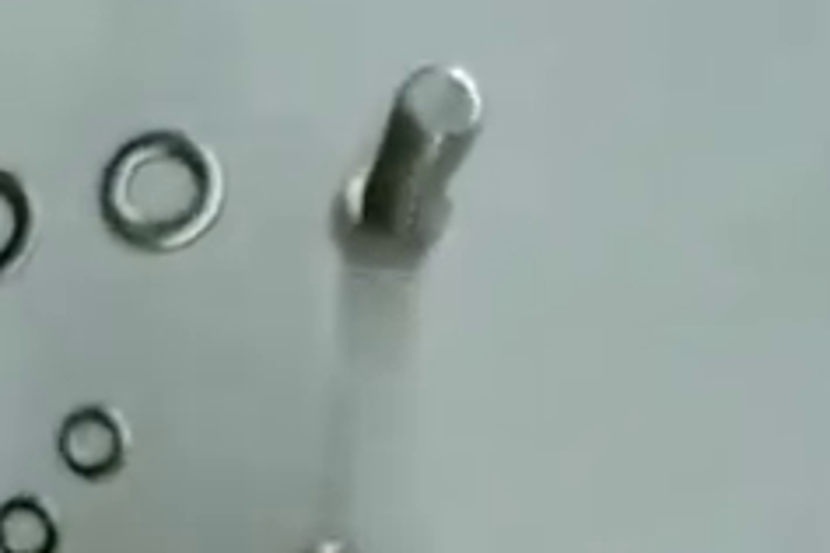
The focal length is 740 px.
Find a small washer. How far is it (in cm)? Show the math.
Position in the image: (162, 232)
Edge pixels: (103, 190), (222, 190)
Size in pixels = 222 - 103 = 119 px
True size ≈ 3.5 cm
Depth = focal length × true size / size in pixels = 740 × 3.5 / 119 = 21.8 cm
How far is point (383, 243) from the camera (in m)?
0.20
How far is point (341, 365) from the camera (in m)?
0.20
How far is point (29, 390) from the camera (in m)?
0.19
